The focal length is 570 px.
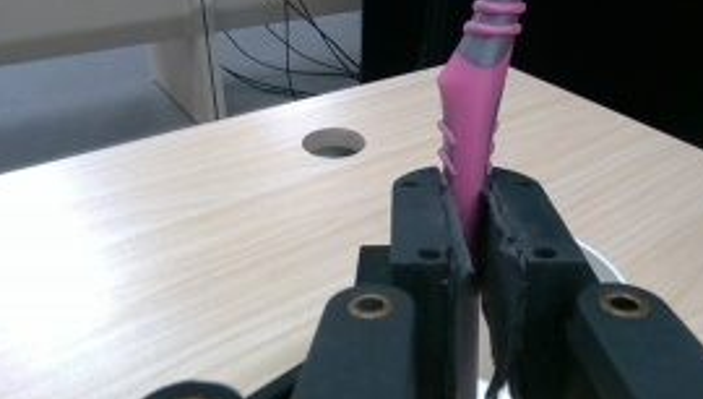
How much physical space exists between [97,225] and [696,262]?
1.207 feet

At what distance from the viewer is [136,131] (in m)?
1.779

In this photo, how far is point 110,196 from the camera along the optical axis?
38.8 cm

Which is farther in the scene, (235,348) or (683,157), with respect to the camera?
(683,157)

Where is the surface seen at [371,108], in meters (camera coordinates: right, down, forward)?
(0.019, -0.082, 0.506)

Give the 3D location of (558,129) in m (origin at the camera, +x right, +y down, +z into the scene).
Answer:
(0.182, -0.062, 0.478)

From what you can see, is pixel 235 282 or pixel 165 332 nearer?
pixel 165 332

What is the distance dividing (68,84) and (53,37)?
26.93 inches

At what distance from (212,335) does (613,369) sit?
0.832ft

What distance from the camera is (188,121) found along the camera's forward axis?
183.9 centimetres

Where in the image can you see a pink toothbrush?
(477, 123)

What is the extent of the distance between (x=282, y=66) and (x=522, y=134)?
68.11 inches

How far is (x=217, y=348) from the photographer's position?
281 mm

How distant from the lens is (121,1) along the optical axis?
1.437 metres

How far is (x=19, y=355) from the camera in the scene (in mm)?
279

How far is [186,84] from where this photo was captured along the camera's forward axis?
177.3cm

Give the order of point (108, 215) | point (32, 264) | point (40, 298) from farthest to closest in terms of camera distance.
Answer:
point (108, 215) → point (32, 264) → point (40, 298)

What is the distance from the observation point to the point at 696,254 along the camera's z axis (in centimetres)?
33.4
